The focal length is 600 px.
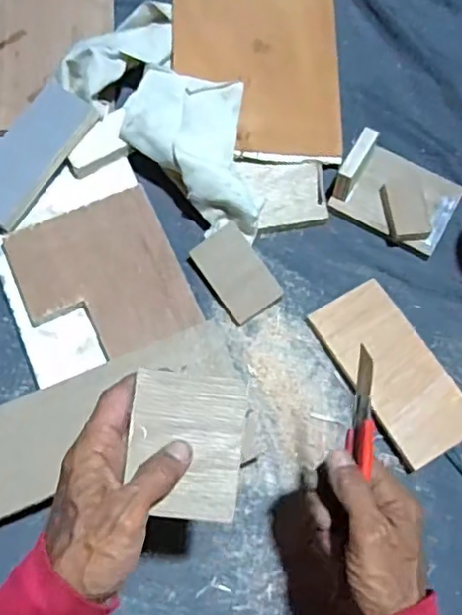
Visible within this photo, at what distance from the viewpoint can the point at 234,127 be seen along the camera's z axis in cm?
59.1

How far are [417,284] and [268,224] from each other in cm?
15.8

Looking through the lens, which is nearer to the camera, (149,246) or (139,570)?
(139,570)

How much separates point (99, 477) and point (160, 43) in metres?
0.475

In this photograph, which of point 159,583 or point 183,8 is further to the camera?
point 183,8

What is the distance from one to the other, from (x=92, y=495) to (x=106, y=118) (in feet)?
1.329

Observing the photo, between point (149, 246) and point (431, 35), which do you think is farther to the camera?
point (431, 35)

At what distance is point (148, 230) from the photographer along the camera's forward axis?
0.565m

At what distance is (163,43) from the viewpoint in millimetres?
634

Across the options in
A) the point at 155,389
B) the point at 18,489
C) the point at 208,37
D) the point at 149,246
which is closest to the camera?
the point at 155,389

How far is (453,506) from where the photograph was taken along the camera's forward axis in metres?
0.523

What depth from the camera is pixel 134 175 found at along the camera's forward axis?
61.0cm

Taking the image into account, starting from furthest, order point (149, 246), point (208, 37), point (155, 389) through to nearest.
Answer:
point (208, 37), point (149, 246), point (155, 389)

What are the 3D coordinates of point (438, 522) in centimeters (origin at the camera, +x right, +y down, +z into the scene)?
(18.3, 18.9, 52.1)

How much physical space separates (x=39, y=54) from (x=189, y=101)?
185 millimetres

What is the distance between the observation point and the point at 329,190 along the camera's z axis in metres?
0.612

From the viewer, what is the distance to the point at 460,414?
1.734ft

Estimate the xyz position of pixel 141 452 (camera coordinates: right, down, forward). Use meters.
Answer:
(-0.054, 0.088, 0.362)

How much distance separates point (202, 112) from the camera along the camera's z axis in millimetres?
589

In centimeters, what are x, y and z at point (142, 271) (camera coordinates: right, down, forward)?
(-8.1, -3.3, 55.4)

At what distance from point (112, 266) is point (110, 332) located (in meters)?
0.062

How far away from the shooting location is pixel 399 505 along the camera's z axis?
385 mm

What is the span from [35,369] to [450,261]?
0.411 m
